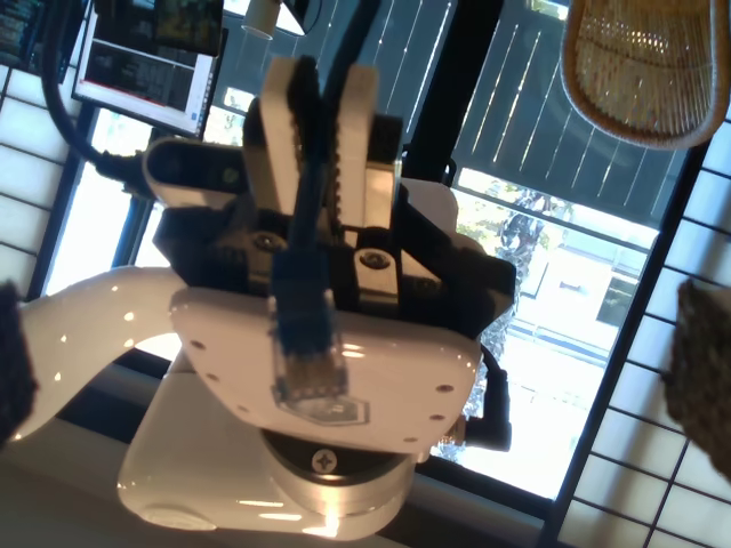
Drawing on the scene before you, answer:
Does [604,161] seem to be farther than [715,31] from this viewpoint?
Yes

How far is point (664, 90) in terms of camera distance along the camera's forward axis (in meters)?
1.963

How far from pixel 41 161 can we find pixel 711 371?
2.815 metres

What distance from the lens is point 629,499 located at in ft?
7.078

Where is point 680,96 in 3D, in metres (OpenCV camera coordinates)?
(0.872, -0.500, 1.928)

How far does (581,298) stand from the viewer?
8.251 ft

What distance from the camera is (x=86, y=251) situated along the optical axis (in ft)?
8.784

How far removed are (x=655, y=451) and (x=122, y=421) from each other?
6.002 ft

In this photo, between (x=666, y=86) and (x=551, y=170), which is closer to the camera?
(x=666, y=86)

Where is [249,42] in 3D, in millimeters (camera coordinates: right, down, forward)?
(-411, -855, 2539)

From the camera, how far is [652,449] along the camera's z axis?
7.006 feet

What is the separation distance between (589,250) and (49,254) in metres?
2.018

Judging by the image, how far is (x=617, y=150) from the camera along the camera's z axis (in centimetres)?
255.8

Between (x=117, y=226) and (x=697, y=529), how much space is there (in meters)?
2.222

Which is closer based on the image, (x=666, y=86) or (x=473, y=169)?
(x=666, y=86)

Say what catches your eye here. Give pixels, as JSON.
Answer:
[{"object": "plug", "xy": [305, 364]}]

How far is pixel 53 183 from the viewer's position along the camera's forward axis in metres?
2.622

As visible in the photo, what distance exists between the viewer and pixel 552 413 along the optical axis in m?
2.478
